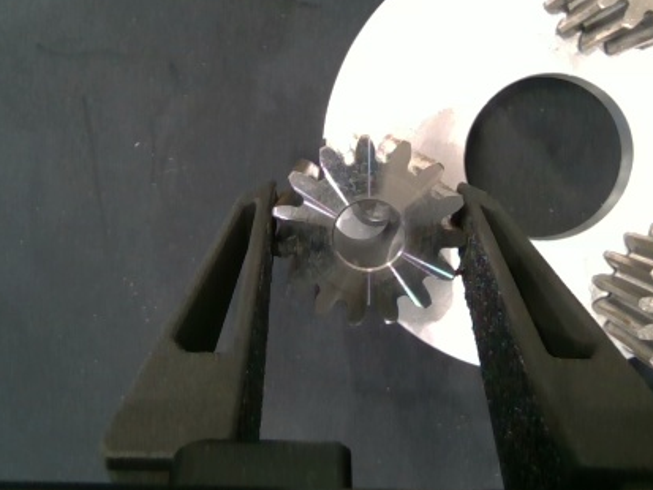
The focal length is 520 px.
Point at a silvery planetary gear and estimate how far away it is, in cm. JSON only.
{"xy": [369, 231], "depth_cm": 11.4}
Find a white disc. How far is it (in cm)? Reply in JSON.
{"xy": [459, 37], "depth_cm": 15.6}
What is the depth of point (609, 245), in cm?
16.0
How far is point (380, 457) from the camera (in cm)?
18.2
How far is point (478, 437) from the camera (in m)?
0.178
